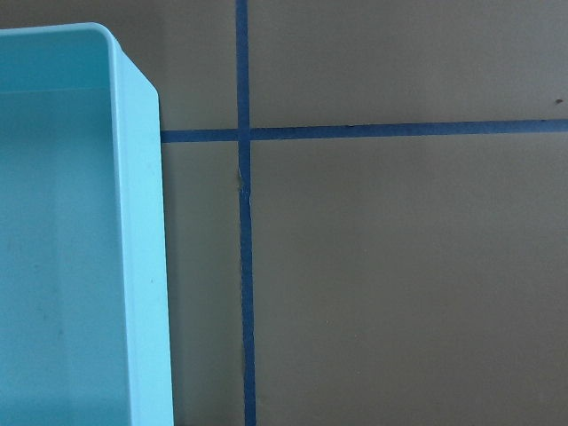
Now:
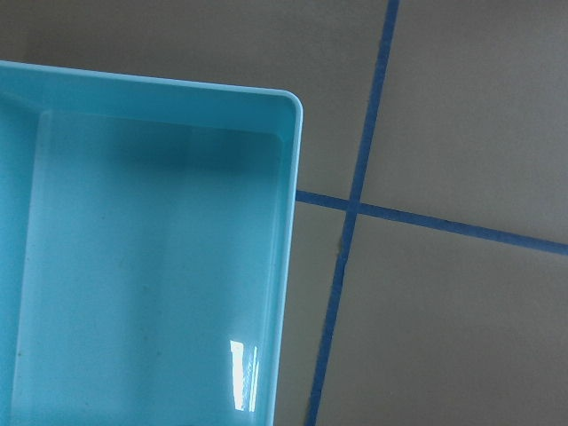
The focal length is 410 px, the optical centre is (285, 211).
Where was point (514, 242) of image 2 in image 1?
[427, 133]
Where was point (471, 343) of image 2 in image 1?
[403, 252]
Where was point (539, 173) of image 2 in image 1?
[440, 50]
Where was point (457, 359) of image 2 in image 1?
[391, 273]
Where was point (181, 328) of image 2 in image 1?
[93, 299]
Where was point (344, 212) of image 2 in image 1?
[236, 142]
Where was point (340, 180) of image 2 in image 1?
[223, 109]
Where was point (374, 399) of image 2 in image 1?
[312, 332]
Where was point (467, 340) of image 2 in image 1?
[398, 250]
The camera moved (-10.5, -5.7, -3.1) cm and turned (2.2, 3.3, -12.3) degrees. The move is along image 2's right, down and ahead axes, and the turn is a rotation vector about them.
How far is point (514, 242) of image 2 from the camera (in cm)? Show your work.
Same point in image 1: (427, 133)
Lens distortion: small
Corrected for the turn = (427, 133) rotated by (-2.2, -3.3, 12.3) degrees = (412, 179)
Parallax in x = 412 - 514 = -102 px
Pixels from centre = 412 - 285 = 127 px
Depth = (focal length * move right - pixels from centre * move ahead) / parallax = (410 * (-10.5) - 127 * (-3.1)) / (-102) = (-4305 - (-393.7)) / (-102) = -3911.3 / (-102) = 38.3 cm
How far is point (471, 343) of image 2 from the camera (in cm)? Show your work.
Same point in image 1: (403, 252)
Lens distortion: small
Corrected for the turn = (403, 252) rotated by (-2.2, -3.3, 12.3) degrees = (366, 289)
Parallax in x = 366 - 471 = -105 px
Pixels from centre = 366 - 285 = 81 px
Depth = (focal length * move right - pixels from centre * move ahead) / parallax = (410 * (-10.5) - 81 * (-3.1)) / (-105) = (-4305 - (-251.1)) / (-105) = -4053.9 / (-105) = 38.6 cm
